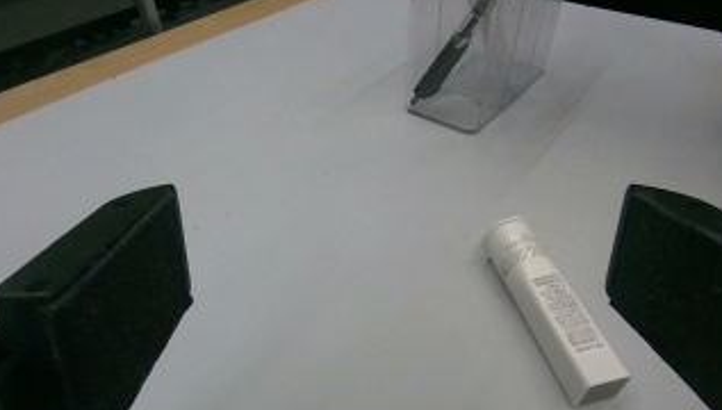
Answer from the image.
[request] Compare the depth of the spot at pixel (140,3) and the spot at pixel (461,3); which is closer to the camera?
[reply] the spot at pixel (461,3)
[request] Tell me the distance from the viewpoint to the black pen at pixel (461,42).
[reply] Close to 0.315 m.
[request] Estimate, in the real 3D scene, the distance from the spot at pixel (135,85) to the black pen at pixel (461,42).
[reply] They're about 0.270 m apart.
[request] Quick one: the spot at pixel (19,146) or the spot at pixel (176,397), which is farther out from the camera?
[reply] Probably the spot at pixel (19,146).
